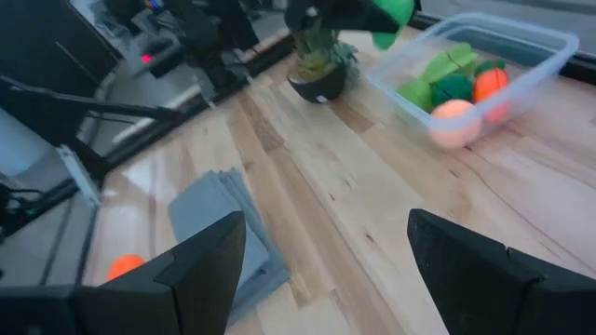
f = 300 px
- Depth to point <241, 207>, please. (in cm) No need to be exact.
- 42 cm
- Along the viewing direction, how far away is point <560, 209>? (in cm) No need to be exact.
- 27 cm
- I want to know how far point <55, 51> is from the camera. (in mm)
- 3732 mm
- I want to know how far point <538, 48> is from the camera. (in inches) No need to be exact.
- 13 in
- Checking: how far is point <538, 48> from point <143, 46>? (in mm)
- 1150 mm
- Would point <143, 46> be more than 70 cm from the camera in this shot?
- Yes
